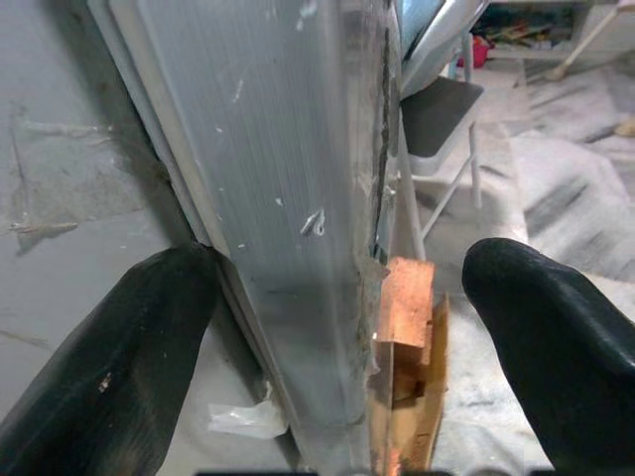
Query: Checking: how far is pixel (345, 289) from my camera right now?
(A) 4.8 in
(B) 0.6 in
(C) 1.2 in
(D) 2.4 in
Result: (A)
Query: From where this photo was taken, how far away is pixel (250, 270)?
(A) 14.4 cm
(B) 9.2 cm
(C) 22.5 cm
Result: (B)
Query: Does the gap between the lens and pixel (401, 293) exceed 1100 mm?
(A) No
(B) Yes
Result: (A)
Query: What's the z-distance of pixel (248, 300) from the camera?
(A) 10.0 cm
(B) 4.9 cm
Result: (A)
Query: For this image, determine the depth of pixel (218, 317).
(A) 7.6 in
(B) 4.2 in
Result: (B)
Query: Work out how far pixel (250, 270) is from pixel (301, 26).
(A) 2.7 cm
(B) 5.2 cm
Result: (B)
